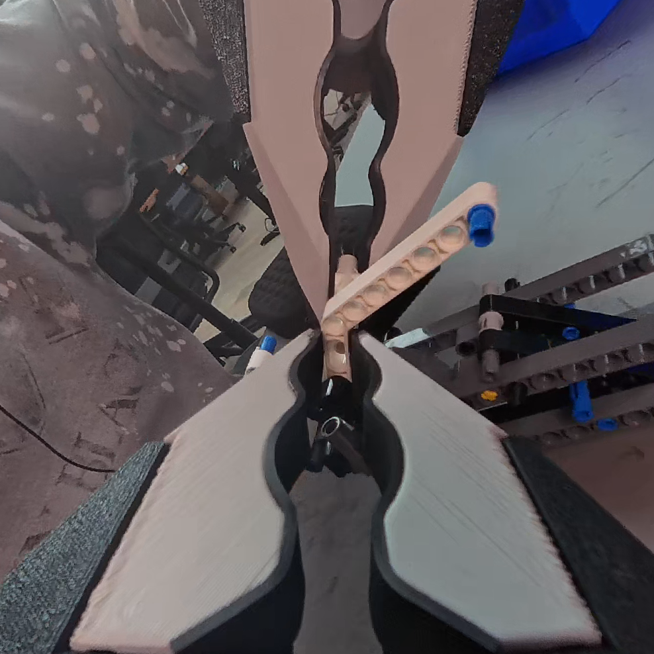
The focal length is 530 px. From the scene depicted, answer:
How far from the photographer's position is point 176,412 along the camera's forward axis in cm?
39.1

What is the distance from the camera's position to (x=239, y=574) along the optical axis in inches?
2.68

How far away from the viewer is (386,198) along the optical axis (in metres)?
0.16

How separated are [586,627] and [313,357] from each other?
76 mm

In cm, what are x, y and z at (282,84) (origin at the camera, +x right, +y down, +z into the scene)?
(-1.2, -6.7, 16.0)

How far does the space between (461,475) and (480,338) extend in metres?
0.08

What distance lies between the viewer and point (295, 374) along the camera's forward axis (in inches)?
4.52

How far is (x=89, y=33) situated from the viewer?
37.1 cm

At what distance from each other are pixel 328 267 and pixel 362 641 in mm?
130

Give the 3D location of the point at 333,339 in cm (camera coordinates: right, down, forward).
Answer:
(0.2, 0.4, 14.4)

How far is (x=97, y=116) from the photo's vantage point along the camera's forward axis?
15.14 inches

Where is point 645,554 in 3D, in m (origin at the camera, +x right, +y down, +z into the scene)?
(0.044, 0.032, 0.070)

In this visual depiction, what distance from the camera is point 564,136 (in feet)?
1.02

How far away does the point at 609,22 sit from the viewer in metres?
0.37

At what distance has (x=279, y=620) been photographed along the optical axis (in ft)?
0.22
